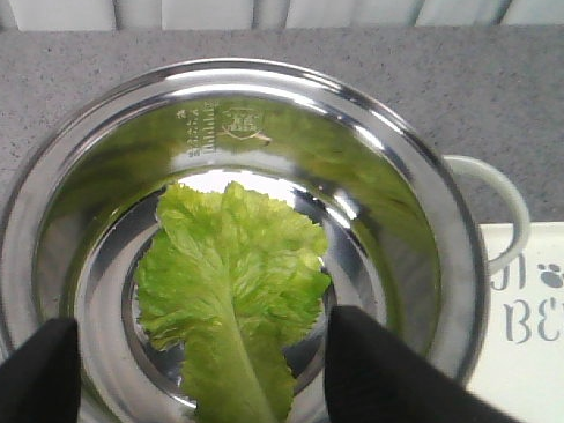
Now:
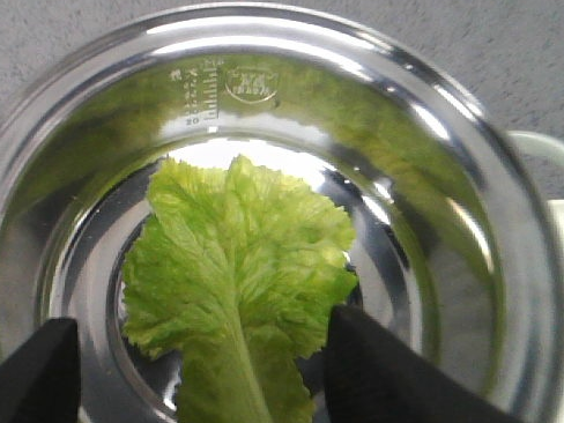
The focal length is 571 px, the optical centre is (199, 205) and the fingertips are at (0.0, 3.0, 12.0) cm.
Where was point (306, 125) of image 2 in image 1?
[288, 158]
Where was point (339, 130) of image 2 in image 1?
[313, 160]
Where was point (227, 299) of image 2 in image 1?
[223, 294]
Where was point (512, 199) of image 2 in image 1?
[445, 205]
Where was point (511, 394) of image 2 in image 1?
[442, 347]
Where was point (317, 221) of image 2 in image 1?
[298, 234]
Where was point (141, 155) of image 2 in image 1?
[151, 182]
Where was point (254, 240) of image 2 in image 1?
[245, 249]
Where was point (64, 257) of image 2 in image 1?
[86, 264]
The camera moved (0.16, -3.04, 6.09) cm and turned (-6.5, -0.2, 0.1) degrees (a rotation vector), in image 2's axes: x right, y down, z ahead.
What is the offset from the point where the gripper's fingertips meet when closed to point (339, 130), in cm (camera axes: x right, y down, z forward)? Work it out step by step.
Match in image 1: (313, 160)
Lens distortion: small
With the camera's turn undone = (313, 160) rotated by (6.5, 0.2, -0.1) degrees = (317, 94)
Shift in y = 94 - 130 = -36 px
Pixels from centre = 94 - 205 = -111 px
Depth = (focal length * move down - pixels from centre * move ahead) / shift = (571 * (-3.04) - (-111) * 6.09) / (-36) = (-1735.84 - (-675.99)) / (-36) = -1059.85 / (-36) = 29.4 cm
Right of the camera = (x - centre x) * depth / focal length = (339 - 199) * 29.4 / 571 = 7.2 cm
Down from the camera = (y - centre y) * depth / focal length = (130 - 205) * 29.4 / 571 = -3.9 cm
Offset = (right, down, depth) - fingertips = (7.2, -3.9, 29.4) - (0.0, 3.0, 12.0) = (7.2, -6.9, 17.4) cm
Between the fingers? no
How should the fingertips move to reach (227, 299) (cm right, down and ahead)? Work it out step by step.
Match in image 1: (223, 294)
Lens distortion: small
With the camera's turn undone = (223, 294) rotated by (6.5, 0.2, -0.1) degrees = (225, 228)
Shift in y = 228 - 299 = -71 px
Pixels from centre = 228 - 205 = 23 px
Depth = (focal length * move down - pixels from centre * move ahead) / shift = (571 * (-3.04) - 23 * 6.09) / (-71) = (-1735.84 - 140.07) / (-71) = -1875.91 / (-71) = 26.4 cm
Right of the camera = (x - centre x) * depth / focal length = (227 - 199) * 26.4 / 571 = 1.3 cm
Down from the camera = (y - centre y) * depth / focal length = (299 - 205) * 26.4 / 571 = 4.3 cm
Offset = (right, down, depth) - fingertips = (1.3, 4.3, 26.4) - (0.0, 3.0, 12.0) = (1.3, 1.3, 14.4) cm
Between the fingers? no
